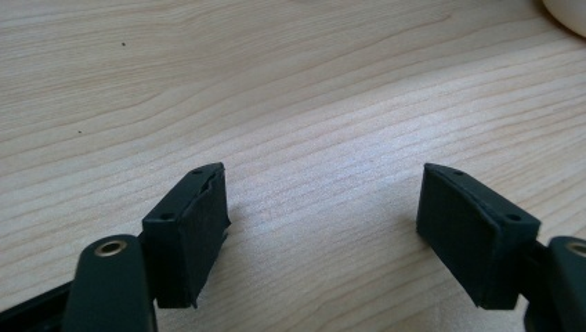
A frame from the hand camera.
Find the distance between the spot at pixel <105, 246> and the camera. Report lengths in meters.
0.062
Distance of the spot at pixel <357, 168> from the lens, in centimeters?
11.8
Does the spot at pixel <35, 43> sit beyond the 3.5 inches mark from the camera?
Yes
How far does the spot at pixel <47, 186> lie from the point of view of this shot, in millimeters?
115
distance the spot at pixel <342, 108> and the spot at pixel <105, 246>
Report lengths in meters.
0.102
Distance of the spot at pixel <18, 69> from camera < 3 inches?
No
